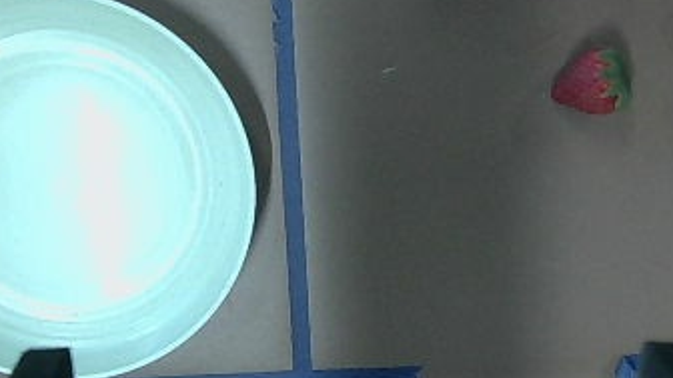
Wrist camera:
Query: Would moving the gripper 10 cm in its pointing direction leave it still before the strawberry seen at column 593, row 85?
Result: yes
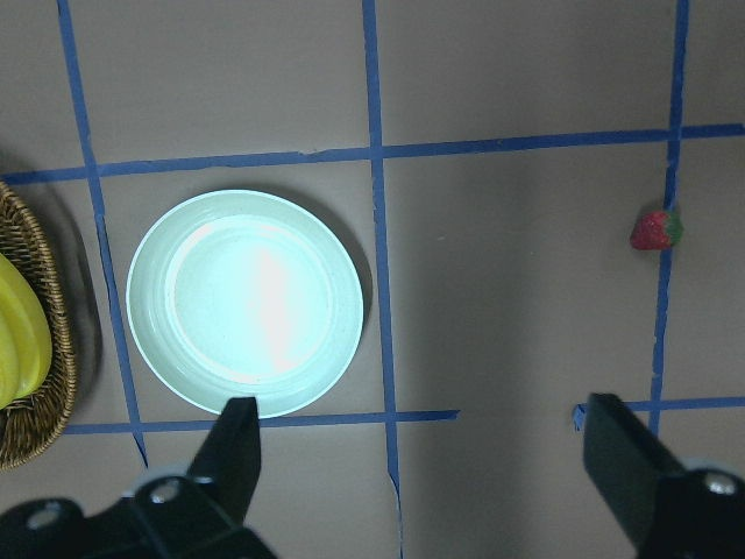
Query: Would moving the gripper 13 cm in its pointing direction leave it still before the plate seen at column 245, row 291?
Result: yes
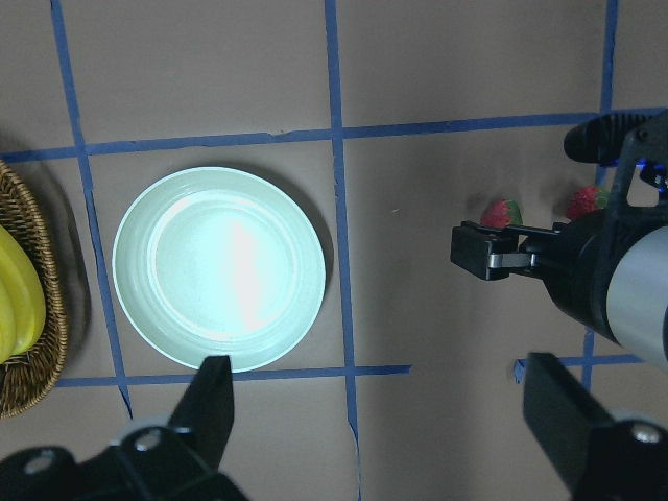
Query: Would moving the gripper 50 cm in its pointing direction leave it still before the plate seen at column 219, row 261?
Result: no
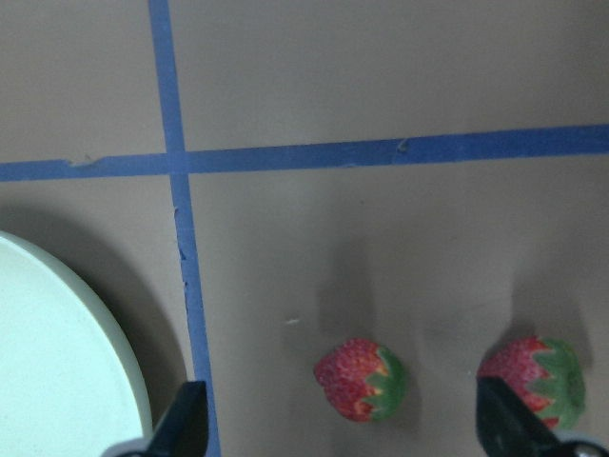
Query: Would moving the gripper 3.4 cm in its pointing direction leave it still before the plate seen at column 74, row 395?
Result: yes
